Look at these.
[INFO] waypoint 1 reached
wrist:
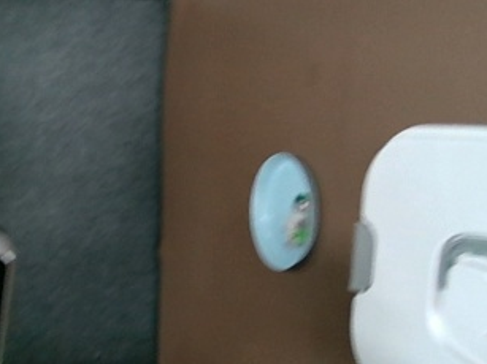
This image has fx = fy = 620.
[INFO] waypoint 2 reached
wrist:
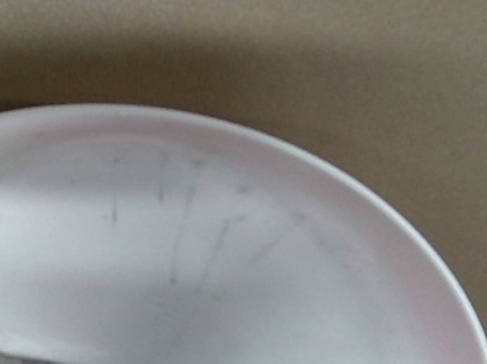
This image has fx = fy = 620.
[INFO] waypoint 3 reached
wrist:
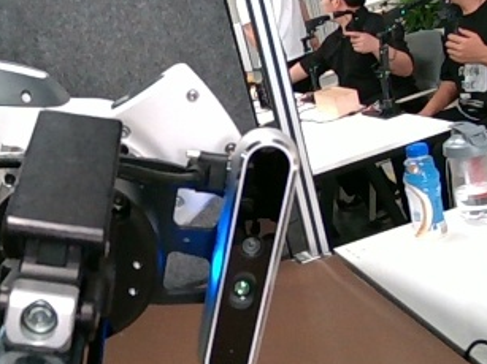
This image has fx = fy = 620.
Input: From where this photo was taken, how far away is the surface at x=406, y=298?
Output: 3.7 feet
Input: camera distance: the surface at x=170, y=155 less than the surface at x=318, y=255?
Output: yes
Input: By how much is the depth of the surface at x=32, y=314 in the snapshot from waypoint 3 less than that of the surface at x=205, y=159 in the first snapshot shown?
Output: 3.9 feet
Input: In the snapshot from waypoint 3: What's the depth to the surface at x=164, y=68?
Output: 4.3 feet
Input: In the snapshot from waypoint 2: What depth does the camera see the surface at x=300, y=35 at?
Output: 0.4 feet
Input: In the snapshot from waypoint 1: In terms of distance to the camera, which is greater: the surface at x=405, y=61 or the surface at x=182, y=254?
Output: the surface at x=182, y=254
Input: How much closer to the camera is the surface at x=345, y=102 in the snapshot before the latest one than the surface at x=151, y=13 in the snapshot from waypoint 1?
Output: 4.7 feet
